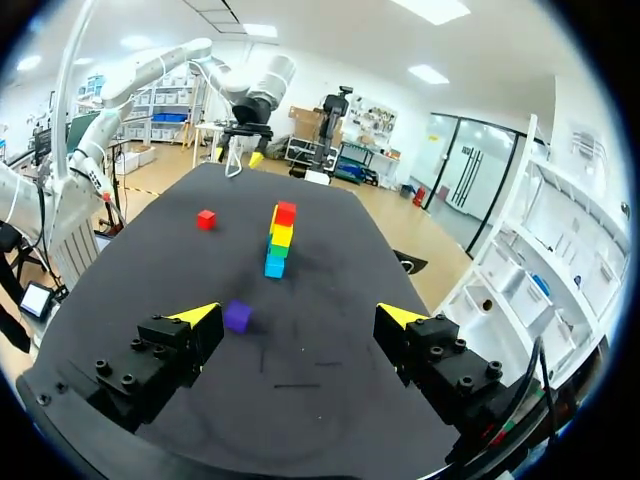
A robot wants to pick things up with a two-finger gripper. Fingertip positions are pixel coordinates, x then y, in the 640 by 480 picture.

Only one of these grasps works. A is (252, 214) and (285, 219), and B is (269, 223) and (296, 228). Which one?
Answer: B

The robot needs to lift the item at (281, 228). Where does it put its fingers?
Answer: [[265, 222], [299, 227]]

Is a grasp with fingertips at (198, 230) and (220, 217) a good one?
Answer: Yes

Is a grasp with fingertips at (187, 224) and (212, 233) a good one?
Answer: No

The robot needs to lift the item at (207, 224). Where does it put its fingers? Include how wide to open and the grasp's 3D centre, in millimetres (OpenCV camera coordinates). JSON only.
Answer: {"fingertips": [[194, 216], [220, 227]], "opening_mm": 76, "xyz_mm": [-224, -26, 437]}

